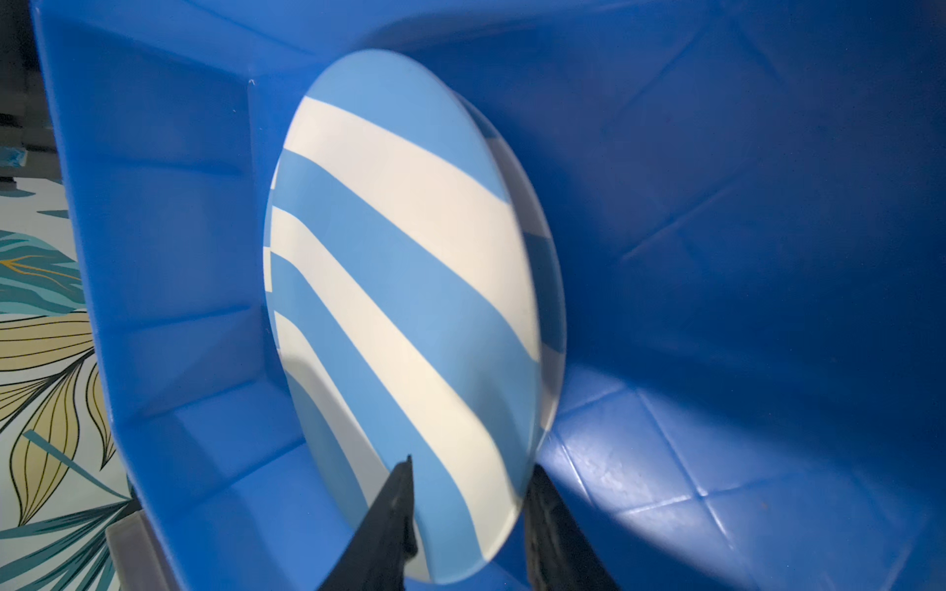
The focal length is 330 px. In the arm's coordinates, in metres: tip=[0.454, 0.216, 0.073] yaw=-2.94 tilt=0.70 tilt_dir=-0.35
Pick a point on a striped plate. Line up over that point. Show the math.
Striped plate: pixel (419, 349)
Going straight down, the gripper lands at: (478, 461)
Offset right in the picture: about -0.033 m
Offset up in the picture: about 0.025 m
Picture right, in the arm's axes = (cos(yaw), sin(yaw)) = (cos(-2.94), sin(-2.94)) = (-0.980, -0.200)
Picture up, in the arm's axes = (-sin(yaw), cos(yaw)) = (0.200, -0.980)
Move = offset right * picture right + offset up * picture up = -0.033 * (-0.980, -0.200) + 0.025 * (0.200, -0.980) = (0.037, -0.018) m
Target = tip + move = (0.454, 0.216) + (0.037, -0.018) = (0.491, 0.198) m
Distance to move = sqrt(0.037^2 + (-0.018)^2) = 0.041 m
Lined up before moving (within 0.02 m)? 0.041 >= 0.02, so no
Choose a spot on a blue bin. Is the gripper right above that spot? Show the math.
Blue bin: pixel (727, 136)
Going straight down, the gripper lands at: (478, 461)
Offset right in the picture: about 0.056 m
Offset up in the picture: about 0.089 m
Picture right, in the arm's axes = (cos(yaw), sin(yaw)) = (cos(-2.94), sin(-2.94)) = (-0.980, -0.200)
Picture up, in the arm's axes = (-sin(yaw), cos(yaw)) = (0.200, -0.980)
Move = offset right * picture right + offset up * picture up = 0.056 * (-0.980, -0.200) + 0.089 * (0.200, -0.980) = (-0.037, -0.098) m
Target = tip + move = (0.454, 0.216) + (-0.037, -0.098) = (0.417, 0.118) m
Distance to move = sqrt((-0.037)^2 + (-0.098)^2) = 0.105 m
Lined up (within 0.02 m)? 0.105 >= 0.02, so no
